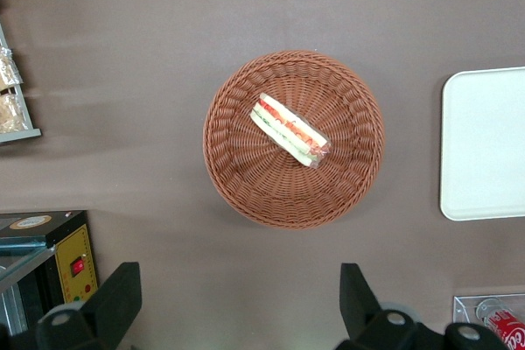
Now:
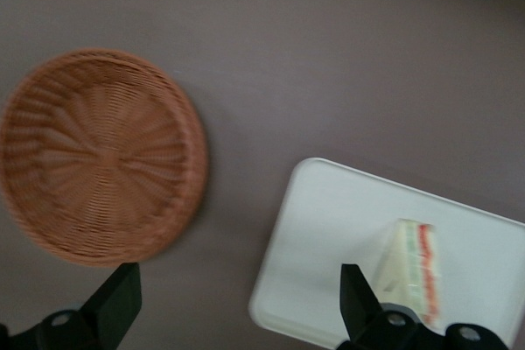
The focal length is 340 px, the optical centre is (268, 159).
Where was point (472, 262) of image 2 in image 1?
out of view
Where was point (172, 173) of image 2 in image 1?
[346, 132]
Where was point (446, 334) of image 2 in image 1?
on the gripper
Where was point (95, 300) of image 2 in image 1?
on the gripper
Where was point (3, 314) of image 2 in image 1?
[252, 287]
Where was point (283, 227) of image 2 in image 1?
[447, 139]
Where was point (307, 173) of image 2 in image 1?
[453, 88]
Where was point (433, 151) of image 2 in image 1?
out of view
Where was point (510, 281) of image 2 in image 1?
out of view
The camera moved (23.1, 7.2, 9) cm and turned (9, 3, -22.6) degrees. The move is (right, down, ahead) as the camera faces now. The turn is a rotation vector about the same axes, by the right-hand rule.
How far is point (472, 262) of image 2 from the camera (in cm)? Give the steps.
Same point in image 1: out of view, so can't triangulate
Depth by eye ≈ 49.7 cm
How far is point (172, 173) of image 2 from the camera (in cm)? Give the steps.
Same point in image 1: (346, 132)
Lens distortion: small
With the camera's turn undone = (346, 132) rotated by (-9, -3, 22.6) degrees = (322, 213)
Disparity in x = 322 − 172 = 150 px
Pixels from centre = 322 − 268 = 54 px
Depth = (focal length × move right − pixels from centre × move ahead) / disparity = (340 × 23.1 − 54 × 9) / 150 = (7854 − 486) / 150 = 7368 / 150 = 49.1 cm
